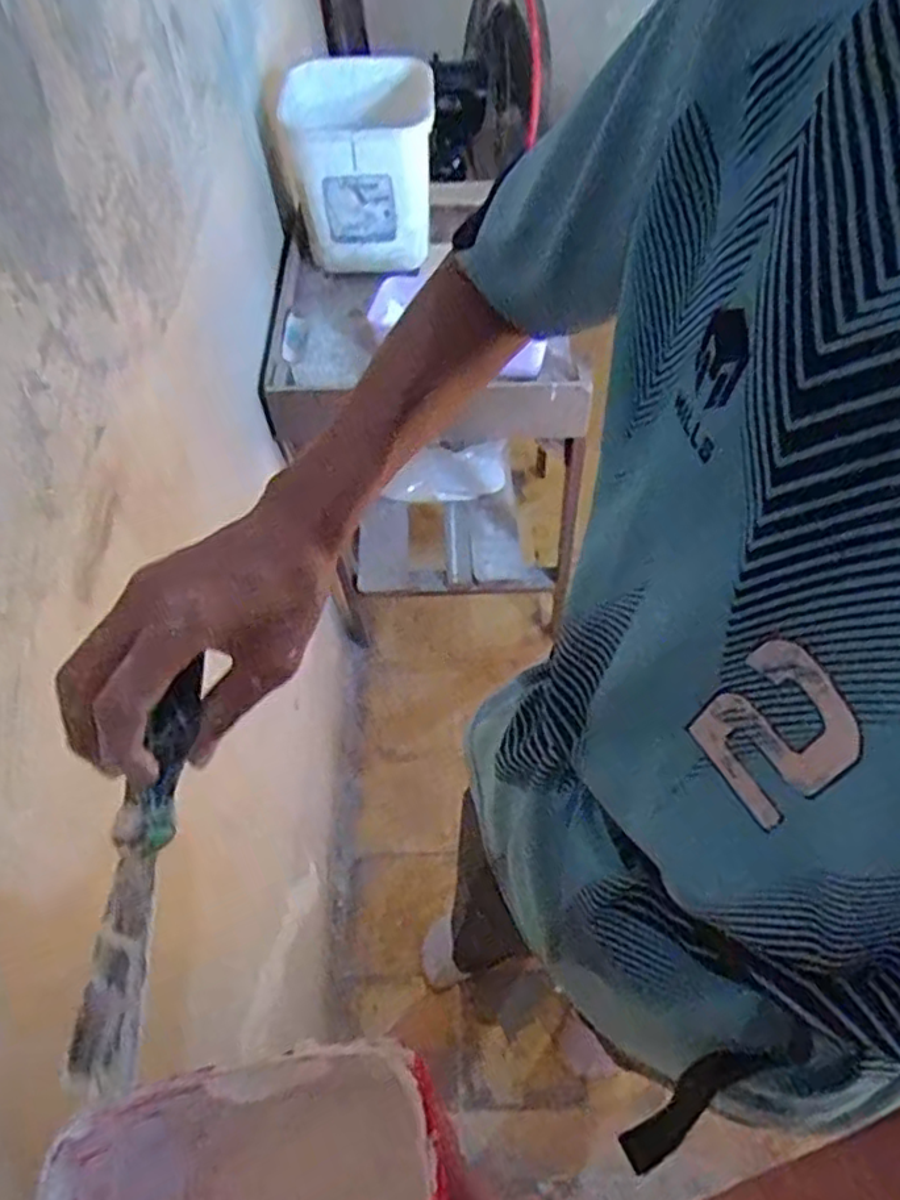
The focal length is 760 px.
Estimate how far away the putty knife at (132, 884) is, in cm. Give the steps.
Edge pixels: (169, 687), (95, 1101)
Physical span parallel to the image plane ≈ 17.6 cm
Span in pixels = √((169 - 95)² + (1101 - 687)²) = 421 px
Distance = focal length × physical span / span in pixels = 760 × 17.6 / 421 = 31.8 cm
